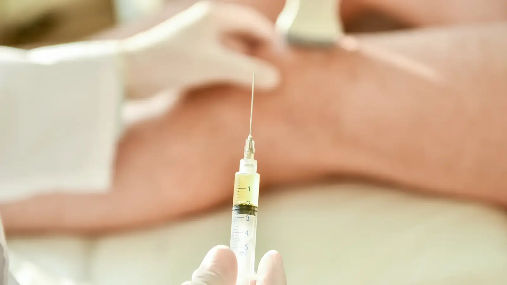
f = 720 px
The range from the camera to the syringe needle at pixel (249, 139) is 38.2 cm.
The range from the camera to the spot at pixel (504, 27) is 52.8 cm.
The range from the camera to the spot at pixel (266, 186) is 54.1 cm.
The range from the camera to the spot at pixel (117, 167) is 51.2 cm.
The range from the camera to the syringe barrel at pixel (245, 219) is 37.8 cm.
